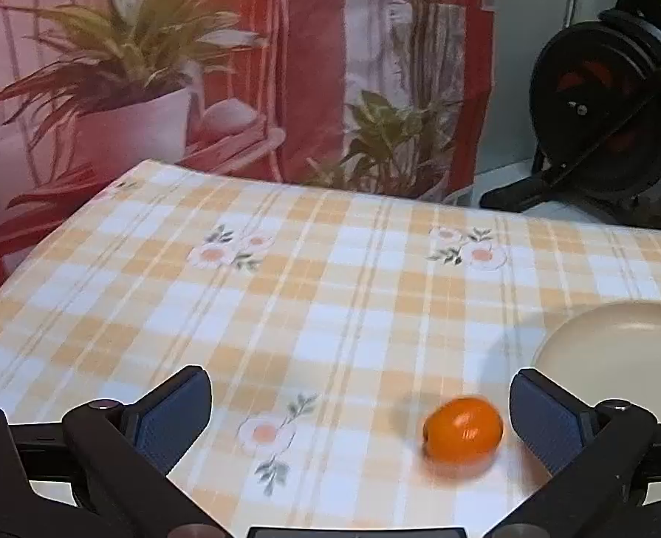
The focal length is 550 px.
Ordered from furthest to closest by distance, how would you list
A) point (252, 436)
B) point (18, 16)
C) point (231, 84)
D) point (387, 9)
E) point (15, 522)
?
1. point (387, 9)
2. point (231, 84)
3. point (18, 16)
4. point (252, 436)
5. point (15, 522)

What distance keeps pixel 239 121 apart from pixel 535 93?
1059mm

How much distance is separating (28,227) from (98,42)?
0.210 metres

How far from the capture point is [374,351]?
13.45 inches

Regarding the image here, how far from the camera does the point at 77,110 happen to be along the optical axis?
1.688 ft

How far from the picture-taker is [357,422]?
0.297 metres

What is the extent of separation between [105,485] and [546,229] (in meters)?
0.451

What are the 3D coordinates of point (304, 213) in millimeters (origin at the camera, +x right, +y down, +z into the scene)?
(-23, -48, 479)

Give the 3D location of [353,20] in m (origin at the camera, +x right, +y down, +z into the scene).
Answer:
(0.030, -0.350, 0.726)

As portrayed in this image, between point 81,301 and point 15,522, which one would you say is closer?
point 15,522

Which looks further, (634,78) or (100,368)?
(634,78)

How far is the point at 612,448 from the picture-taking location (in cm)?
7.9

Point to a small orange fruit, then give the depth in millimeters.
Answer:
(462,428), 259 millimeters

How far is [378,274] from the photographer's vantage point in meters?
0.407

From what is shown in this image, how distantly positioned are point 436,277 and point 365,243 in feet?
0.220

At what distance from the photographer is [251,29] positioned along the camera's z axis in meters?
0.619

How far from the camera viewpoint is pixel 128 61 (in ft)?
1.733

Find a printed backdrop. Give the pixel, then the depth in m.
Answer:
(111, 4), 0.483 m

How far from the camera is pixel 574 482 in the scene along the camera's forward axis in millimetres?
71
